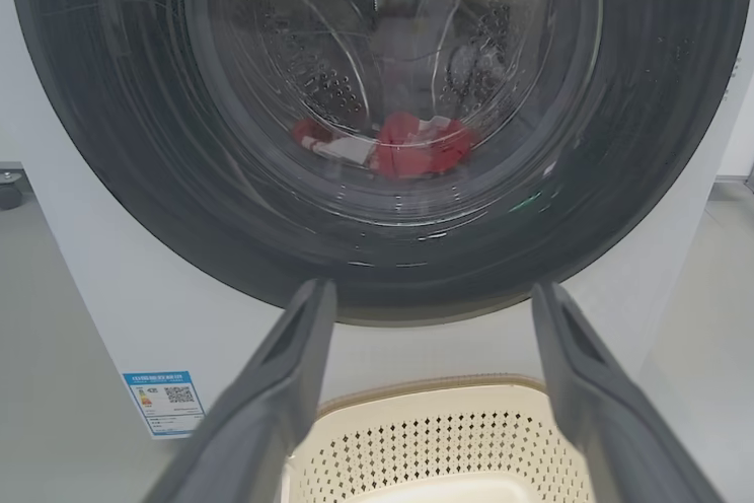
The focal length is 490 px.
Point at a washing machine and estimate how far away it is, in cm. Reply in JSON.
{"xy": [355, 69], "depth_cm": 42.6}
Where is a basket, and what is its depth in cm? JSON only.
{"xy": [436, 488], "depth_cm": 52.0}
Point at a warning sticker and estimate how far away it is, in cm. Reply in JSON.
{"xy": [165, 397], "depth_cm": 49.7}
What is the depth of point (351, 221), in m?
0.41
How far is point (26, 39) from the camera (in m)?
0.28
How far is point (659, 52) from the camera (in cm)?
33.9
